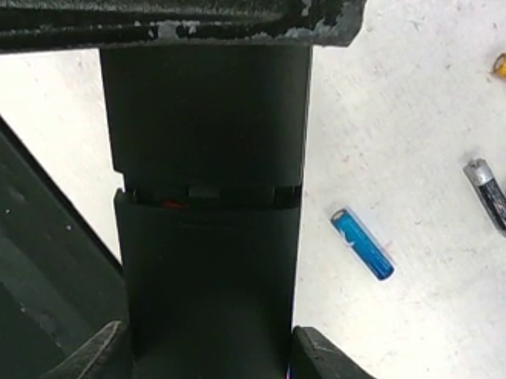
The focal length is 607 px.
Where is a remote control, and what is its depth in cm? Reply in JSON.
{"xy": [206, 152], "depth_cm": 11.3}
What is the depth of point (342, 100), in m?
0.287
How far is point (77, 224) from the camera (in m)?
0.331
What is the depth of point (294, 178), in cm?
11.7
